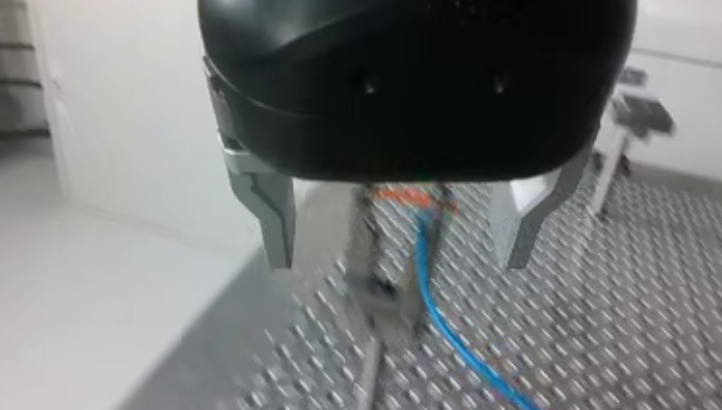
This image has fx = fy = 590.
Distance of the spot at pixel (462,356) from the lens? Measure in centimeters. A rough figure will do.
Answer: Depth: 37 centimeters.
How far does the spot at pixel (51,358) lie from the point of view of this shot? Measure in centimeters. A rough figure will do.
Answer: The depth is 120 centimeters.
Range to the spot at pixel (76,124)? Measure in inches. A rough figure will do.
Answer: Roughly 60 inches from the viewpoint.
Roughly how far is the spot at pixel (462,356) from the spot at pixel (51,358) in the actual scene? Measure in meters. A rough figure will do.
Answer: About 1.12 meters, straight-line.
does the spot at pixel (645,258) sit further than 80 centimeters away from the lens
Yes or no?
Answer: No
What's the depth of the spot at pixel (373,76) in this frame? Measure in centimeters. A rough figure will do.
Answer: The spot at pixel (373,76) sits about 8 centimeters away.
